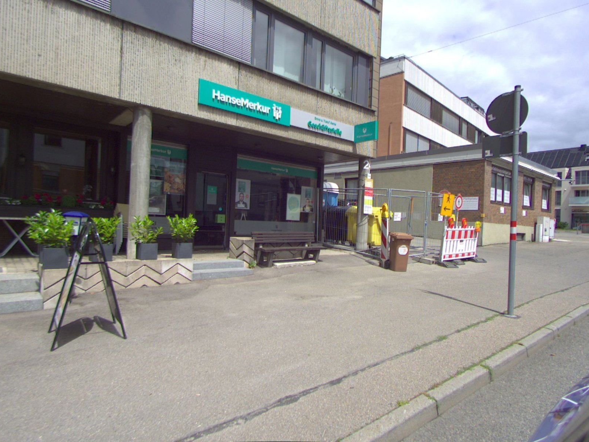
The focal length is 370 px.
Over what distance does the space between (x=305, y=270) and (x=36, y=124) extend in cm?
662

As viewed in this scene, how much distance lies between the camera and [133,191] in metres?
6.87

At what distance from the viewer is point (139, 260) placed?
598 centimetres

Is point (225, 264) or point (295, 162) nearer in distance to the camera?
point (225, 264)

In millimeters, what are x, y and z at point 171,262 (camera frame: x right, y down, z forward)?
(-2163, 700, 6337)

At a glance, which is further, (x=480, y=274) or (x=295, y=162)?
(x=295, y=162)

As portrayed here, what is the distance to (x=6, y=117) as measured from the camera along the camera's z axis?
7.31m

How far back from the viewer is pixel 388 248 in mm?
9423

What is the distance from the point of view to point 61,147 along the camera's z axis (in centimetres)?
1181

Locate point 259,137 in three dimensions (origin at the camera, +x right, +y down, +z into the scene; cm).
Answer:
(-92, -208, 948)

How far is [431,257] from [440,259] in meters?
0.78

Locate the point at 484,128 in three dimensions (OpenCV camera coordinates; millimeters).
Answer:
(18337, -8637, 36045)

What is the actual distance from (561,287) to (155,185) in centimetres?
947

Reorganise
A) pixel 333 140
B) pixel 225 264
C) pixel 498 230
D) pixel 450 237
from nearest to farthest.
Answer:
pixel 225 264
pixel 333 140
pixel 450 237
pixel 498 230

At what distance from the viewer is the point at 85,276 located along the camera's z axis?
543 centimetres

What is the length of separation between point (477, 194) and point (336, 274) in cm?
1236

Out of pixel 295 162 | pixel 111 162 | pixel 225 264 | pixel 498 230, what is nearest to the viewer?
pixel 225 264

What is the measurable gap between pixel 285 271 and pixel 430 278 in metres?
3.22

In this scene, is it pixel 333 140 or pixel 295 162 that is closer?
pixel 333 140

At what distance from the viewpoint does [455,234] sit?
1118 cm

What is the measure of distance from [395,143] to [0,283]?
904 inches

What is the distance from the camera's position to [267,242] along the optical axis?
29.3 feet

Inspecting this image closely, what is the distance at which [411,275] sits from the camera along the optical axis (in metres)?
8.51
